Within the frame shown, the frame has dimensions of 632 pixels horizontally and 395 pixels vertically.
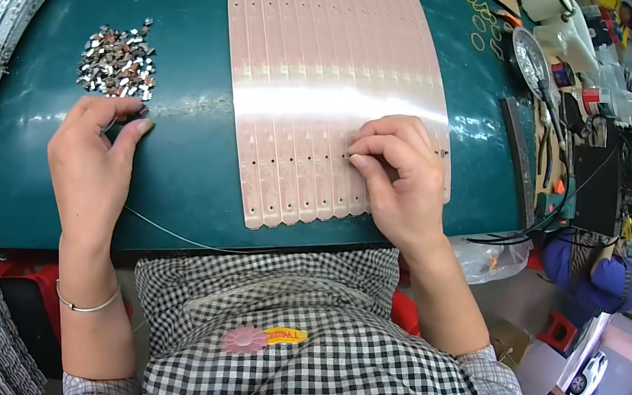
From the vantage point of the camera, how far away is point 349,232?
11.43 inches

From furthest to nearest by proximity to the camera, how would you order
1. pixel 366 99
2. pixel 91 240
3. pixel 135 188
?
pixel 366 99 > pixel 135 188 > pixel 91 240

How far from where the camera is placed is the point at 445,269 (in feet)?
0.804

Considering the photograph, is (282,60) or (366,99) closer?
(282,60)

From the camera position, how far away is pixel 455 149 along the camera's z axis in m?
0.322

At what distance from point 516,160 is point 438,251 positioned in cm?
26.2

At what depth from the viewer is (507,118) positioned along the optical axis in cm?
34.3

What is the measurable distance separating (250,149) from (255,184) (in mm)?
32

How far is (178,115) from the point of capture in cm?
22.9

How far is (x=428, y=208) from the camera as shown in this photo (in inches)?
8.46

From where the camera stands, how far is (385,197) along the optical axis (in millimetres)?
233

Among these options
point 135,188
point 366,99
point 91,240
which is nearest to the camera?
point 91,240

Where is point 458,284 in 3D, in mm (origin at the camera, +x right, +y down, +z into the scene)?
(151, 86, 257)

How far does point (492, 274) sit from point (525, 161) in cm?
33.8

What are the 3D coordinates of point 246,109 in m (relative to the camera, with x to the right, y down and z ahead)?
(-0.061, -0.080, 0.240)

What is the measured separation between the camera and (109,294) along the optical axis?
0.185 meters

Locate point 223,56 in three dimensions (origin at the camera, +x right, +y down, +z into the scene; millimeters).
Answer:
(-83, -137, 234)

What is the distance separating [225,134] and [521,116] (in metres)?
0.451

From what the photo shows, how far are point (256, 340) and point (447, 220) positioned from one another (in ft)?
0.851

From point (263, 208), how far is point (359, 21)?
229mm

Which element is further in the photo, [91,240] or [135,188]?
[135,188]

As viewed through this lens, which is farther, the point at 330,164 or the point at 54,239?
the point at 330,164

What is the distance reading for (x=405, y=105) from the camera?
28.6 cm
